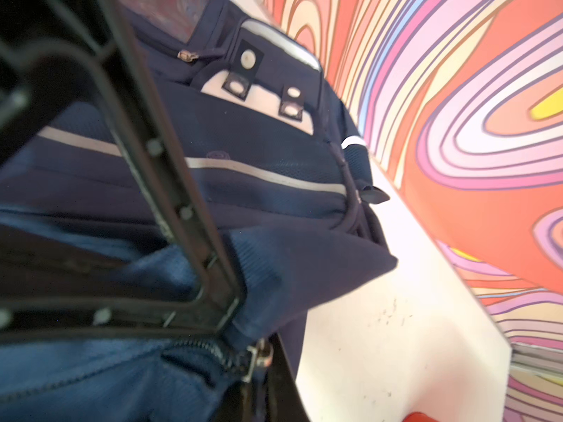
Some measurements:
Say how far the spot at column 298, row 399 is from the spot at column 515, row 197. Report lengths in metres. 0.476 m
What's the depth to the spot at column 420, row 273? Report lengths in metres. 0.431 m
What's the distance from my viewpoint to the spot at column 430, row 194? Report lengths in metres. 0.457 m
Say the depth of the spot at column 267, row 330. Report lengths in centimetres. 6.7 cm
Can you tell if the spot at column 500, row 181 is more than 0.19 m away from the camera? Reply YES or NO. YES
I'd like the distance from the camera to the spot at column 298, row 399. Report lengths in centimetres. 6.3 cm
